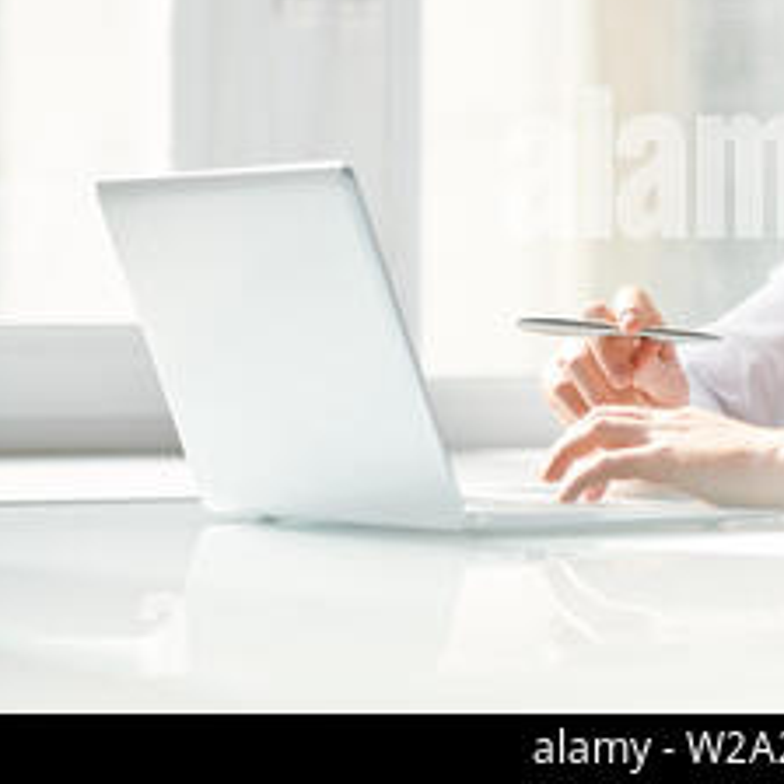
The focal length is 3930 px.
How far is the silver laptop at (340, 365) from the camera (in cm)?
233.8
